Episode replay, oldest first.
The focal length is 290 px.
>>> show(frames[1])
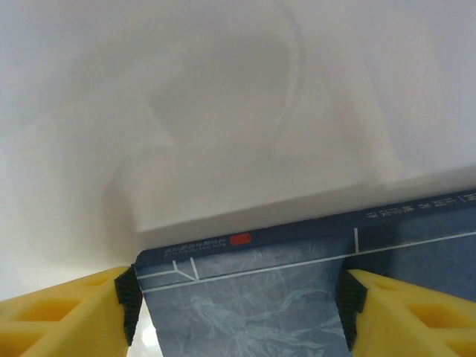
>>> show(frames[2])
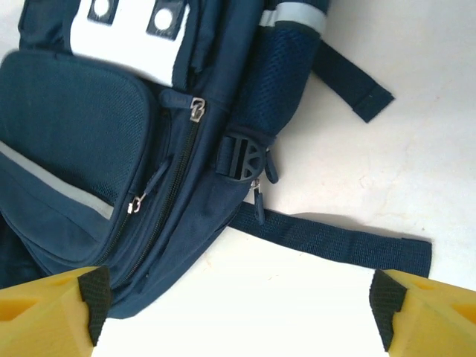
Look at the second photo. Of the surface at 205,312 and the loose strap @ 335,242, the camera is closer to the loose strap @ 335,242.
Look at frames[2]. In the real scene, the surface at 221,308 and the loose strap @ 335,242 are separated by 11.5 cm, point to point.
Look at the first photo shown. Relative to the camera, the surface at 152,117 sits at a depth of 8.2 cm.
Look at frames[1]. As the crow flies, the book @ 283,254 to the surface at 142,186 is 4.7 cm.
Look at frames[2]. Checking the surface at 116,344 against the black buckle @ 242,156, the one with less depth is the black buckle @ 242,156.
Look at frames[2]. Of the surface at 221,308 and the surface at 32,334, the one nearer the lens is the surface at 32,334.
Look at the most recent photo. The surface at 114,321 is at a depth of 30.3 cm.
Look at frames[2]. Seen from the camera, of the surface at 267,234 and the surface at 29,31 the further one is the surface at 29,31.
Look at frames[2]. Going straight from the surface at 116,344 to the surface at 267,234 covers 20.6 cm.
